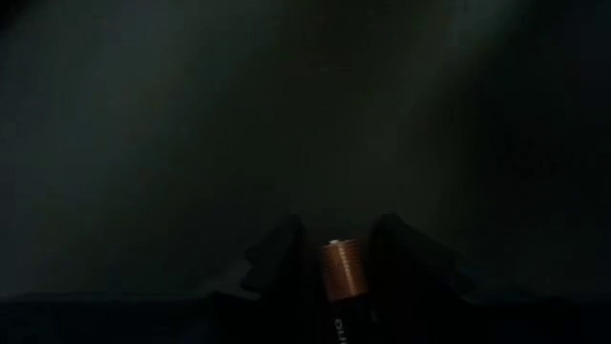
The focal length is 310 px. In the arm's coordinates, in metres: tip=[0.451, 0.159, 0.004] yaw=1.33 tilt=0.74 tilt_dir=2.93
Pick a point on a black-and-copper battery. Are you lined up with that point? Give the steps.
Black-and-copper battery: pixel (345, 281)
Where the gripper would land if it went straight down: (336, 228)
Gap right in the image ≈ 0.001 m
Gap up in the image ≈ -0.018 m
Image right, in the arm's axes = (cos(yaw), sin(yaw)) = (cos(1.33), sin(1.33)) = (0.238, 0.971)
Image up, in the arm's axes = (-sin(yaw), cos(yaw)) = (-0.971, 0.238)
Move = gap right · image right + gap up · image up = 0.001 · (0.238, 0.971) + (-0.018) · (-0.971, 0.238) = (0.018, -0.003) m
New position = tip + move = (0.451, 0.159) + (0.018, -0.003) = (0.469, 0.156) m
Distance to move = √(0.018² + (-0.003)²) = 0.018 m
Lined up (within 0.02 m)? 0.018 < 0.02, so yes
